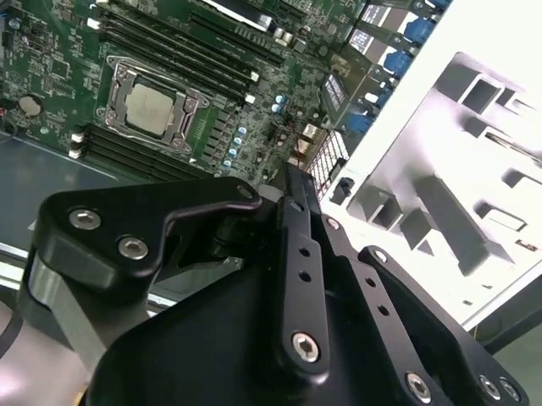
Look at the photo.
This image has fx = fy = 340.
[INFO] closer to viewer the spot at (384, 297) vs the spot at (290, 358): the spot at (290, 358)
[INFO] depth to the spot at (413, 246): 39.1 centimeters
[INFO] camera range to the spot at (144, 172): 37.6 centimeters
[INFO] the spot at (262, 348) or the spot at (475, 224) in front: the spot at (262, 348)
[INFO] distance camera to the spot at (507, 292): 48.2 centimeters
[INFO] distance the spot at (413, 246) to the spot at (384, 297): 33.0 centimeters
